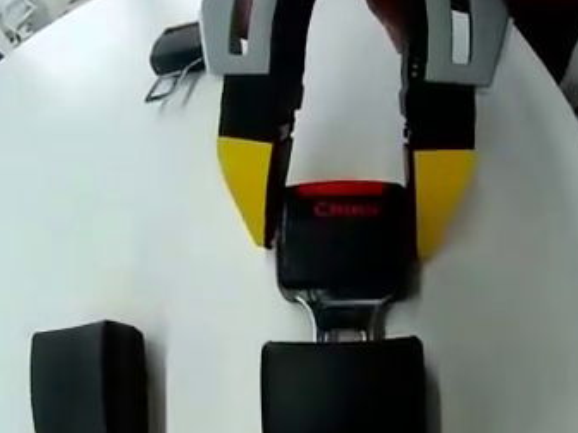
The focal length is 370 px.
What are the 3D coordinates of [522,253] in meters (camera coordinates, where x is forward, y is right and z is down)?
(0.135, 0.100, 0.011)

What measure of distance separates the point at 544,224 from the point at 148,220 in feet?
0.628

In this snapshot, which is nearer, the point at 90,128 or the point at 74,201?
the point at 74,201

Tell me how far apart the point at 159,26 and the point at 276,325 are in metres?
0.316

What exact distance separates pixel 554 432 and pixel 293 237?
0.417 feet

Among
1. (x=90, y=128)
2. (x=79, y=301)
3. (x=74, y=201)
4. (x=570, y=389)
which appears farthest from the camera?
(x=90, y=128)

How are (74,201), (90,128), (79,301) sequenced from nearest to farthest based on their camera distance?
1. (79,301)
2. (74,201)
3. (90,128)

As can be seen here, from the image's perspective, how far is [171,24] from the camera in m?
0.304

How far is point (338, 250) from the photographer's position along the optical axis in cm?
12.6

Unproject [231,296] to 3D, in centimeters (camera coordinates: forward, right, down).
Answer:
(14.8, -2.4, 3.2)

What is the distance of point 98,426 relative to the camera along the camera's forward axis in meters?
0.103

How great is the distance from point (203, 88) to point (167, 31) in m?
0.067

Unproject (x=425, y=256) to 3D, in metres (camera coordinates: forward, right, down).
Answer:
(0.141, 0.055, 0.015)

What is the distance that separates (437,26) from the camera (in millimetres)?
97

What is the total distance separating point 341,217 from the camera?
130 millimetres

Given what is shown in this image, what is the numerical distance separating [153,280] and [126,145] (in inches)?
4.07

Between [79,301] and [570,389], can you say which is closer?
[570,389]

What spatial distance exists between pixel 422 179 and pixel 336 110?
9.1 cm

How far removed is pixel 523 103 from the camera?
0.596ft

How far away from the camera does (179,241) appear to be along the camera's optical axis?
16.8cm

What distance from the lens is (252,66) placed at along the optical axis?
0.379 ft

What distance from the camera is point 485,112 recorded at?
0.590 ft
